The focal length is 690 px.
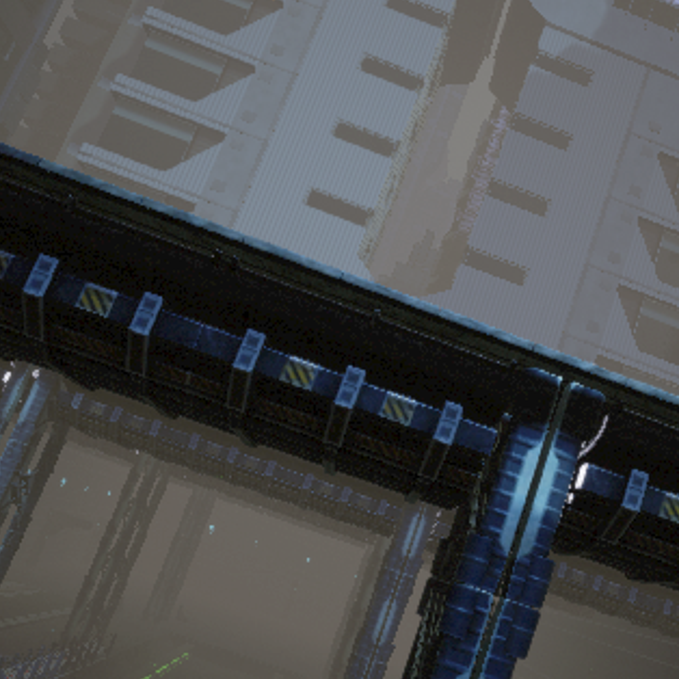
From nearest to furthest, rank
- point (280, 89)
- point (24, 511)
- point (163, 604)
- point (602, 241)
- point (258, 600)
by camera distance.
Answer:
point (24, 511) → point (163, 604) → point (602, 241) → point (280, 89) → point (258, 600)

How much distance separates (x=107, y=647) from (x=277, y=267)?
119ft

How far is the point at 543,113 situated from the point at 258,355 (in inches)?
2130

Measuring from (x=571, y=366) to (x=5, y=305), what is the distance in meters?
7.24

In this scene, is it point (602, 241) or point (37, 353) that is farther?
point (602, 241)

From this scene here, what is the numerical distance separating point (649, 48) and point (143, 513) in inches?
2100

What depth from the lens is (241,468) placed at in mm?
23792

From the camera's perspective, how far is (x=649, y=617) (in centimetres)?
2202

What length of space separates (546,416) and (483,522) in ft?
5.35

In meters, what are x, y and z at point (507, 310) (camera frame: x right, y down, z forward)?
(12.78, -1.96, 51.99)

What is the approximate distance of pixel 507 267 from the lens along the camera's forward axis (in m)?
53.4

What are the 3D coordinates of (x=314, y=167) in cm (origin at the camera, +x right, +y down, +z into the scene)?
(-144, -1232, 5559)

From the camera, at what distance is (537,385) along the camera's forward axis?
29.2 feet

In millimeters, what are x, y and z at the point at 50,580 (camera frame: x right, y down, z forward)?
(-22229, 19117, 54922)

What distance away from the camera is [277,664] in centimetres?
4875

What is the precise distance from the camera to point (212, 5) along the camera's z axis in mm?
60378

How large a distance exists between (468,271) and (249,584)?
46041mm

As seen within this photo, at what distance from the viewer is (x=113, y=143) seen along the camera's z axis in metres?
56.7

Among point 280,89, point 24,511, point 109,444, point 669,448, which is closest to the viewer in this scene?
point 669,448

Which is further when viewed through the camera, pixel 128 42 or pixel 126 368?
pixel 128 42

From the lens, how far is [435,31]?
194 feet

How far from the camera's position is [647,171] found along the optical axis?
5554 cm

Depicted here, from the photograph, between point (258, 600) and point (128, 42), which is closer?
point (128, 42)
